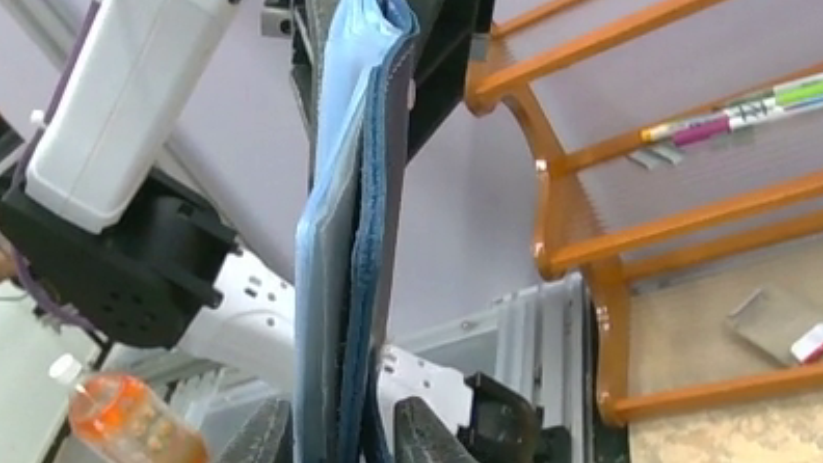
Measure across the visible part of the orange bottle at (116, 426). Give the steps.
Actual span ~ 8.8 cm
Edge pixels: (95, 449), (151, 391)
Apparent span = sqrt((151 - 95)**2 + (449 - 391)**2) = 81 px
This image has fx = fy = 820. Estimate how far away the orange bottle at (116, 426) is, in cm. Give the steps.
Depth = focal length * actual span / apparent span = 820 * 8.8 / 81 = 89.1 cm
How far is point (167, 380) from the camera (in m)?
1.23
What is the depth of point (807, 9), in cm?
59.9
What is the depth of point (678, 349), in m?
0.70
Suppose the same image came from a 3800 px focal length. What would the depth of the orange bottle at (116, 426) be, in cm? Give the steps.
Depth = focal length * actual span / apparent span = 3800 * 8.8 / 81 = 412.8 cm
